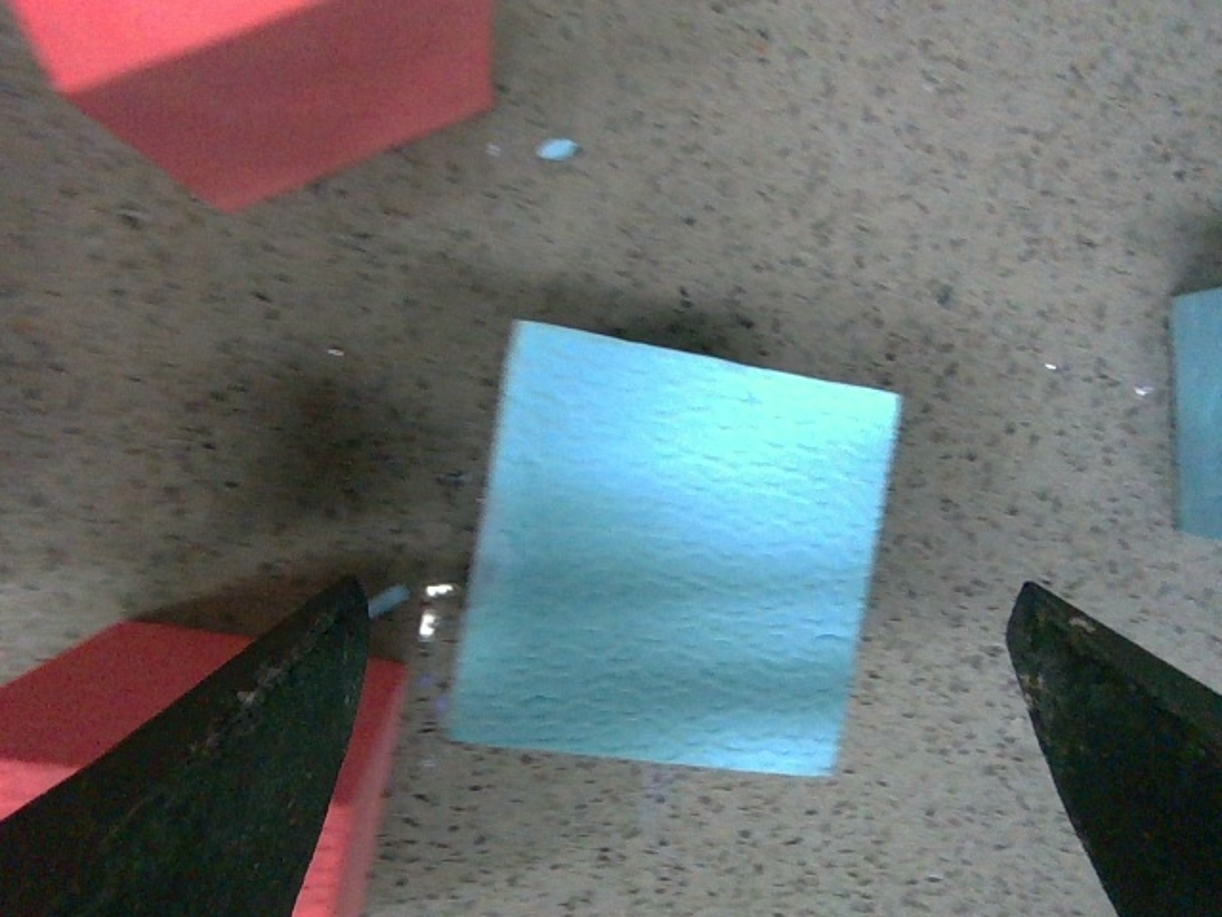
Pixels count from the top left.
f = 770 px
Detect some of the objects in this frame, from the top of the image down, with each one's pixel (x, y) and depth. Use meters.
red cube: [241, 102], 0.116 m
light blue cube: [1196, 318], 0.181 m
light blue cube: [674, 554], 0.107 m
red cube: [60, 717], 0.108 m

